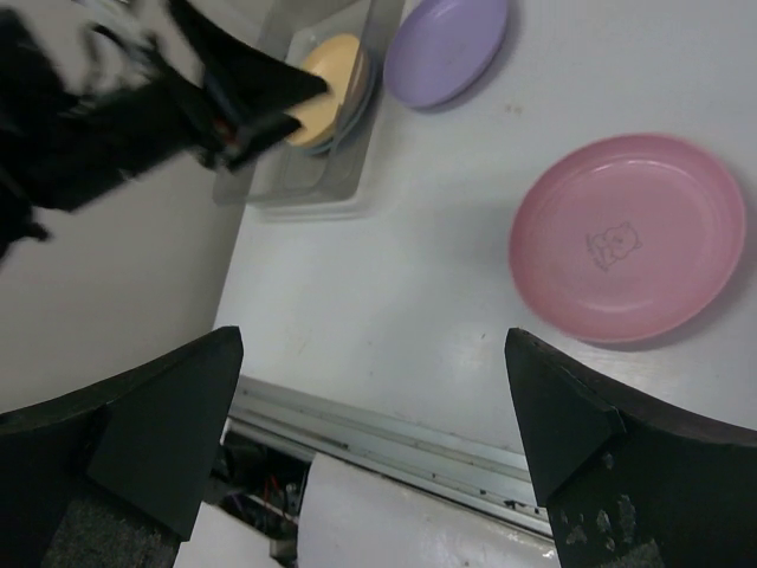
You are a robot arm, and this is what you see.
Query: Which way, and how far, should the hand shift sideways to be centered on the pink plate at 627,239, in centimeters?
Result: I'd say 22.5 centimeters right.
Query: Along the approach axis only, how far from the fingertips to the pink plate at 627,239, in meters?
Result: About 0.225 meters along the axis.
